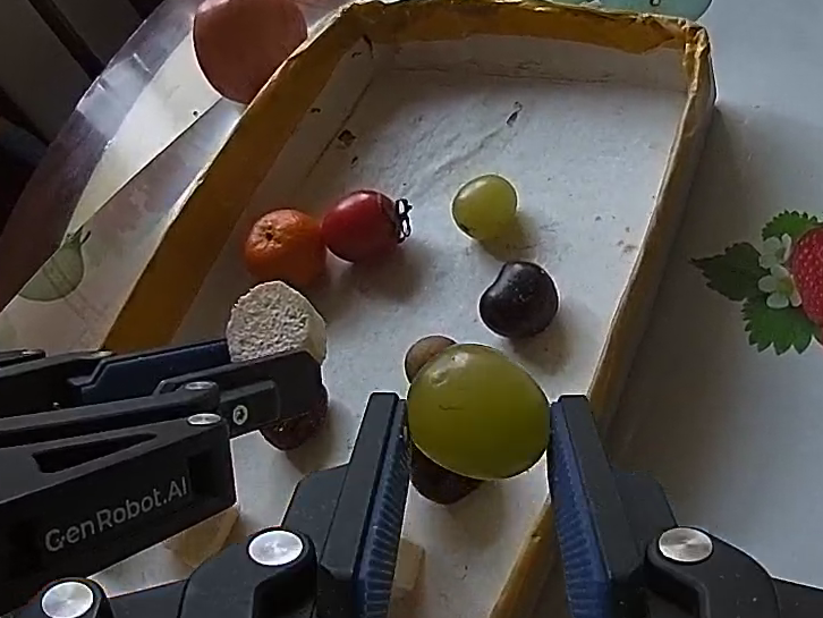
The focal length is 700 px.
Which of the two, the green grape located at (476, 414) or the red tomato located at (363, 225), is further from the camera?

The red tomato is the farther one.

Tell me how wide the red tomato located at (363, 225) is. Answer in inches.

Around 1.4 inches across.

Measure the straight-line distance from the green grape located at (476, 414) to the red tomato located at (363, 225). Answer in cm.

Close to 16.5 centimetres.

